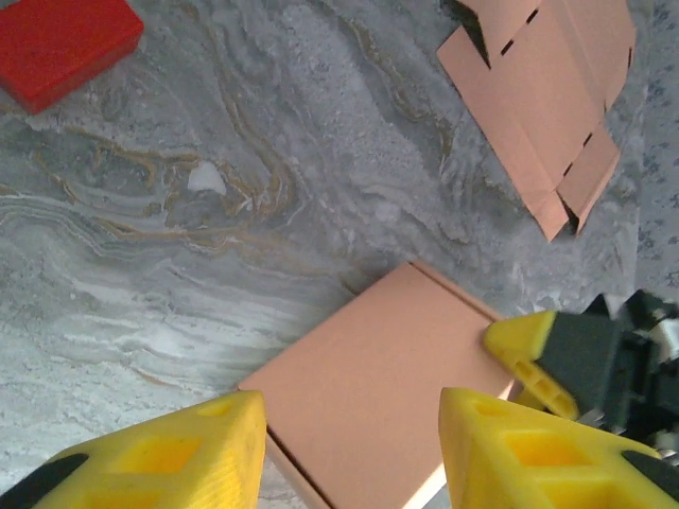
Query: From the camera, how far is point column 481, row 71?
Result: 351 millimetres
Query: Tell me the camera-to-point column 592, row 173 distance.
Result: 442 millimetres
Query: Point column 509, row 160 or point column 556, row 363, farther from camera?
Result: point column 509, row 160
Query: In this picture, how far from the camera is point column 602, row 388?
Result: 197 millimetres
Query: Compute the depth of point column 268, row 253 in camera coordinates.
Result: 257 millimetres
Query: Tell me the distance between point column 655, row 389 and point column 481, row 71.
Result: 270 millimetres
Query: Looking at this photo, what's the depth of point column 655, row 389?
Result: 200 millimetres
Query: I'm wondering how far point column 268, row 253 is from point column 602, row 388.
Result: 191 millimetres
